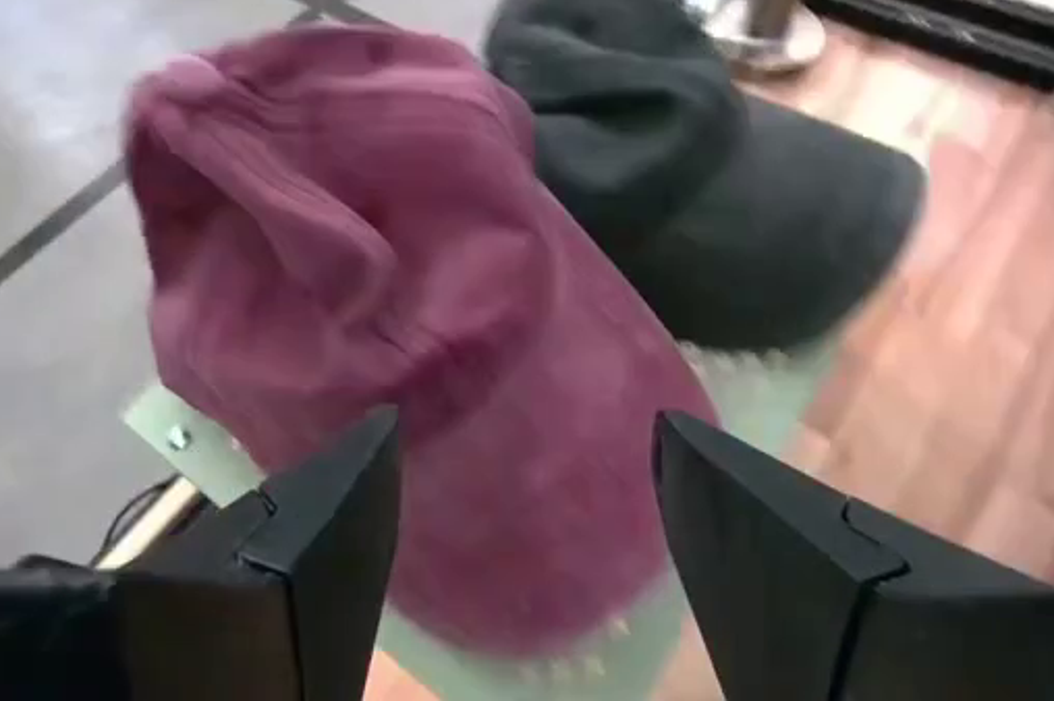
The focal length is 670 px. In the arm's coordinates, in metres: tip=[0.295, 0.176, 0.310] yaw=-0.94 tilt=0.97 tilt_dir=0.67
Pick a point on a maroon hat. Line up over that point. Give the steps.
Maroon hat: pixel (403, 310)
Going straight down, the gripper lands at: (528, 622)
Offset right in the image ≈ -0.034 m
Offset up in the image ≈ 0.077 m
Image right, in the arm's axes = (cos(yaw), sin(yaw)) = (cos(-0.94), sin(-0.94)) = (0.590, -0.808)
Image up, in the arm's axes = (-sin(yaw), cos(yaw)) = (0.808, 0.590)
Move = offset right × image right + offset up × image up = -0.034 × (0.590, -0.808) + 0.077 × (0.808, 0.590) = (0.042, 0.073) m
Goal = tip + move = (0.295, 0.176) + (0.042, 0.073) = (0.337, 0.249) m
Length of the move = √(0.042² + 0.073²) = 0.084 m
Already lined up (within 0.02 m)? 0.084 ≥ 0.02, so no
